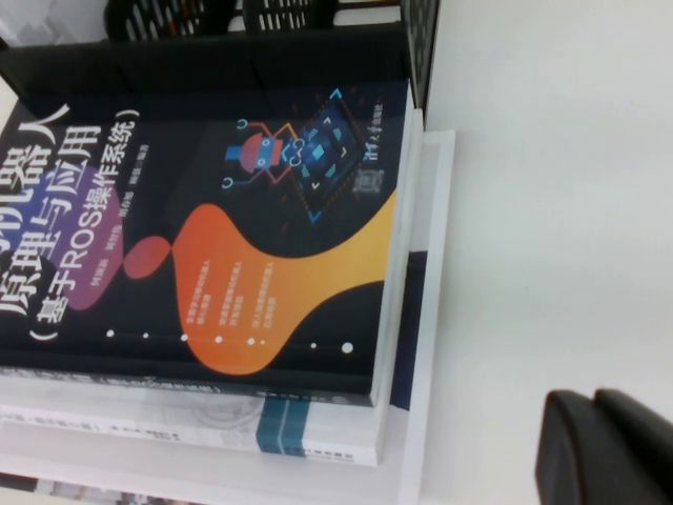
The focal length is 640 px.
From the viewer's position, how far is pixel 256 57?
1.107ft

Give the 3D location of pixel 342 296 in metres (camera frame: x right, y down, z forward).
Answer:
(0.004, 0.013, 0.284)

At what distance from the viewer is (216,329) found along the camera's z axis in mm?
287

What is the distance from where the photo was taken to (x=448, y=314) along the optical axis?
0.326 meters

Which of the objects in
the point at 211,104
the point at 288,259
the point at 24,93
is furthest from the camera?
the point at 24,93

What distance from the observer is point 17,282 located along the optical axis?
324 millimetres

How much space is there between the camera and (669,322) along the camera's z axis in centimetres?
30.4

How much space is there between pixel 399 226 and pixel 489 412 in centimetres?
9.7

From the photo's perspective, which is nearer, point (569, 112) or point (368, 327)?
point (368, 327)

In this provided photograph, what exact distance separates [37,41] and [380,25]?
8.27 inches

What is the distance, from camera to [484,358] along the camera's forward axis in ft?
1.020

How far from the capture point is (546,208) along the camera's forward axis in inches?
13.72

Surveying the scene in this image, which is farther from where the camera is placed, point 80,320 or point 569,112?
point 569,112

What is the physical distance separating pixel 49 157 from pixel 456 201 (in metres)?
0.232

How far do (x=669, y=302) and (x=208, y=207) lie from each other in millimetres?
230

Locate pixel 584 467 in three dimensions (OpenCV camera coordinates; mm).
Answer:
(34, 27, 88)

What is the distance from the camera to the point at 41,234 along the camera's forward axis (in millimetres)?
338

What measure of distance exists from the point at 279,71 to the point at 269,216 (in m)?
0.085

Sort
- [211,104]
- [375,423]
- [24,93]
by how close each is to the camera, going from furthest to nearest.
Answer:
[24,93], [211,104], [375,423]

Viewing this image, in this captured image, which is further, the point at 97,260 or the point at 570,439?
the point at 97,260

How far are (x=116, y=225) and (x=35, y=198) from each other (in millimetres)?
58

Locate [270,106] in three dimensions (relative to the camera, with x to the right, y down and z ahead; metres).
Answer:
(-0.034, -0.087, 0.347)

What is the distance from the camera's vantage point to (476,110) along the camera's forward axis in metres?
0.393
